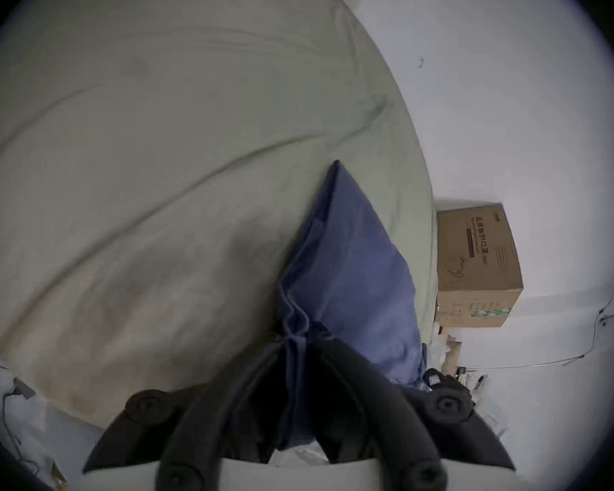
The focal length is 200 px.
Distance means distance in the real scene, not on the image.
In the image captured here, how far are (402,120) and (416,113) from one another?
0.452 meters

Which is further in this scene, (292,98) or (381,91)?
(381,91)

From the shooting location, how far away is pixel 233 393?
53 mm

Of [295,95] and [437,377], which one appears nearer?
[295,95]

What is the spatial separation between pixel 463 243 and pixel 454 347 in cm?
119.7

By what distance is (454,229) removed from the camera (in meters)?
1.051

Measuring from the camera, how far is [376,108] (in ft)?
0.949

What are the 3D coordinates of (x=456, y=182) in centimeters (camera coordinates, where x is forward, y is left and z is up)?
(98.3, -90.3, 37.0)

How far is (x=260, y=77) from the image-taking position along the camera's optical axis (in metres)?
0.098

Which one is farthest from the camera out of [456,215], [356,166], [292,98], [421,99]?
[456,215]

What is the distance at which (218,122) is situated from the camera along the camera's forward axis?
79mm

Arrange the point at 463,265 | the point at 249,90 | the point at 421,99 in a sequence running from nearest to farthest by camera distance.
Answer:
the point at 249,90, the point at 421,99, the point at 463,265

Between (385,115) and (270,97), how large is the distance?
33.5cm

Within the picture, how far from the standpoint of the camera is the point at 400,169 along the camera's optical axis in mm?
362

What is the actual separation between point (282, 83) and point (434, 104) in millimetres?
1045

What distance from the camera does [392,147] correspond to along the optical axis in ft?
1.084

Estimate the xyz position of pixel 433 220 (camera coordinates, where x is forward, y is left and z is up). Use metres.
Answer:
(0.845, -0.593, 0.115)

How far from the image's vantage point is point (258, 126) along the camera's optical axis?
0.097 m

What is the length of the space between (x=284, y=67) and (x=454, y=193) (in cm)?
133.4

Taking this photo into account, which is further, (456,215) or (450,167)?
(456,215)

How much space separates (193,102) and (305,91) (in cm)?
10.0

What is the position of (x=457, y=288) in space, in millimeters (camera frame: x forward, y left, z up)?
(839, -755, -219)

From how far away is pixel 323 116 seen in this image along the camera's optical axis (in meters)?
0.151
